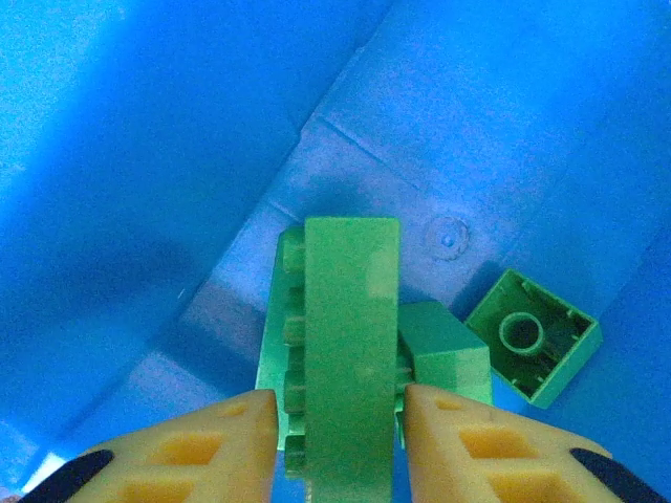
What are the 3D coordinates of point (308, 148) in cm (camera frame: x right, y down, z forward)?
(-1.0, -3.6, 14.1)

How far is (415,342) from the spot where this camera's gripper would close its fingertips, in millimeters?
30

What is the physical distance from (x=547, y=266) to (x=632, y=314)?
0.101ft

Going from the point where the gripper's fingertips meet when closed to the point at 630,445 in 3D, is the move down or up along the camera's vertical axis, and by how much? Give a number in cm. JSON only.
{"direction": "down", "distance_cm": 2.0}

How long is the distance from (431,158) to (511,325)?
6.3 cm

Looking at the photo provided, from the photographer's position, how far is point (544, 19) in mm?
140

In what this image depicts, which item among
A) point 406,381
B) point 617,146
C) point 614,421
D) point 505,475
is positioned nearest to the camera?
point 505,475

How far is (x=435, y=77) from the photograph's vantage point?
0.141m

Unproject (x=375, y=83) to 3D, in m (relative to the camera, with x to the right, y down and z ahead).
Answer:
(0.013, -0.058, 0.140)

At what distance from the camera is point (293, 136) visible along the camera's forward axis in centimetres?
13.2

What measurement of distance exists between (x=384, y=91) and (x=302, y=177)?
0.134ft

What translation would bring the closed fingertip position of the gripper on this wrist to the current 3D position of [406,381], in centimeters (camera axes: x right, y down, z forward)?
(1.6, -0.3, 1.0)

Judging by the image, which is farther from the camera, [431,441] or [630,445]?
[630,445]

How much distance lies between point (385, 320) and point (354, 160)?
0.252ft

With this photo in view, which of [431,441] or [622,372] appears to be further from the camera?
[622,372]

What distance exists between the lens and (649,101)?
144 mm

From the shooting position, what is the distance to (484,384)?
10.5 centimetres

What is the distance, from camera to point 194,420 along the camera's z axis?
0.074 m

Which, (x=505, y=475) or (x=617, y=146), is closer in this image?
(x=505, y=475)

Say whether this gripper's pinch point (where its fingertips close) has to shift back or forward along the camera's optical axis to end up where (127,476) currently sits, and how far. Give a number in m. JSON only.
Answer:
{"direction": "back", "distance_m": 0.035}

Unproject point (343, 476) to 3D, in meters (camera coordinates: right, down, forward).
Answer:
(0.001, 0.046, 0.084)

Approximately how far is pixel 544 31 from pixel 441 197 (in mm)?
67

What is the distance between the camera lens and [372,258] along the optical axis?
0.258 feet

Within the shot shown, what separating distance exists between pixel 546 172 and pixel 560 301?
4.7cm

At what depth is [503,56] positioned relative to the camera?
14.1cm

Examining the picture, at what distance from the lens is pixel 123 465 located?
60 mm

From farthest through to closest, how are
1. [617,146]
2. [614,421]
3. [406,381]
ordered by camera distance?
1. [617,146]
2. [614,421]
3. [406,381]
